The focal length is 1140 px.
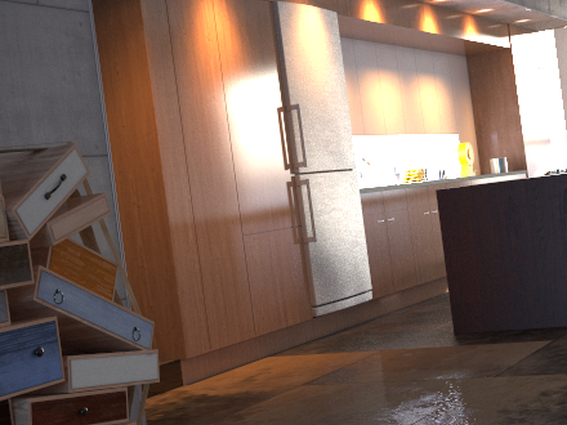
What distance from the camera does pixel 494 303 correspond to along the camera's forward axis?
7.38m

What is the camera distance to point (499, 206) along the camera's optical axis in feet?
24.0

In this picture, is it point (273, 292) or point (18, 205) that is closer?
point (18, 205)

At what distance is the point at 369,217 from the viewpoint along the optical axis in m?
9.13

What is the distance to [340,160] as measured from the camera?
8.65 metres

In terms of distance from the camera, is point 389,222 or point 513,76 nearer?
point 389,222

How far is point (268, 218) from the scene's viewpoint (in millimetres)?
7753

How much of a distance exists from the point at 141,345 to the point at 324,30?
15.5 feet

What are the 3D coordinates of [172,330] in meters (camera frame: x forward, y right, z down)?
(6.78, -0.66, 0.70)

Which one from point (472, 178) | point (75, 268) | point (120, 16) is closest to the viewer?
point (75, 268)

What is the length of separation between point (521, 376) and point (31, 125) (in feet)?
8.59

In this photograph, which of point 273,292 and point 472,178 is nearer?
point 273,292

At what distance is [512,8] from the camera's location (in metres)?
11.7

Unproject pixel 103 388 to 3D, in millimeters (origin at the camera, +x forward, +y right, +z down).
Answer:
(4178, -653, 641)

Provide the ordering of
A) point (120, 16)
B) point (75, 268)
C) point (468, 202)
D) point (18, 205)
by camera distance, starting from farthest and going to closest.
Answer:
point (468, 202) > point (120, 16) > point (75, 268) > point (18, 205)

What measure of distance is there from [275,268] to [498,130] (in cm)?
595

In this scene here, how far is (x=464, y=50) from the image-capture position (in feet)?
41.2

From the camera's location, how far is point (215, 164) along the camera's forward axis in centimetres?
725

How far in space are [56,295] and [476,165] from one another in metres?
9.53

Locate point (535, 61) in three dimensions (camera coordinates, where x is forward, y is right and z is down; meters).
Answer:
(13.58, 3.02, -1.81)

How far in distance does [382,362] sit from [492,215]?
135 centimetres

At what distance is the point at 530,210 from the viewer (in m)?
7.22

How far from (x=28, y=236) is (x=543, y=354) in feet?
10.8
